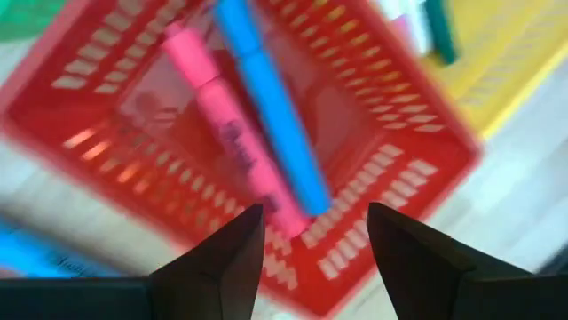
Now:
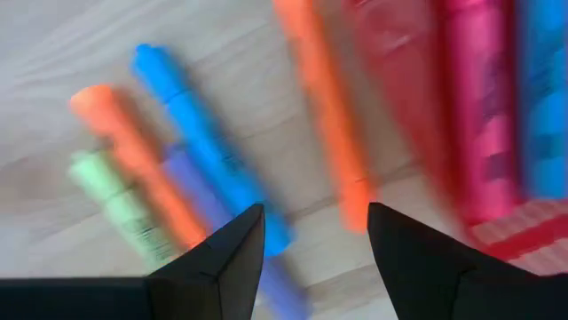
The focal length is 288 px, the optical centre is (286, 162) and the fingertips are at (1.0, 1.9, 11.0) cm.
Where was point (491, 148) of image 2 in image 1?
[263, 188]
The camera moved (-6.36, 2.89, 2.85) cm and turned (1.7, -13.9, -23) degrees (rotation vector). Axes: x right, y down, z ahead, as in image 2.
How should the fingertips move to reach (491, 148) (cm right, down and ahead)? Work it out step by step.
In image 1: (263, 188)
Lens distortion: small
With the camera's turn undone = (263, 188) rotated by (-1.7, 13.9, 23) degrees = (321, 199)
Shift in x = 321 - 491 = -170 px
Pixels from centre = 321 - 286 = 35 px
Depth = (focal length × move right - pixels from centre × move ahead) / shift = (288 × (-6.36) - 35 × 2.85) / (-170) = (-1831.68 - 99.75) / (-170) = -1931.43 / (-170) = 11.4 cm
Right of the camera = (x - centre x) × depth / focal length = (491 - 286) × 11.4 / 288 = 8.1 cm
Down from the camera = (y - centre y) × depth / focal length = (148 - 162) × 11.4 / 288 = -0.6 cm
Offset = (right, down, depth) - fingertips = (8.1, -0.6, 11.4) - (1.0, 1.9, 11.0) = (7.1, -2.5, 0.4) cm
If I closed now, would that point be between the fingertips? no
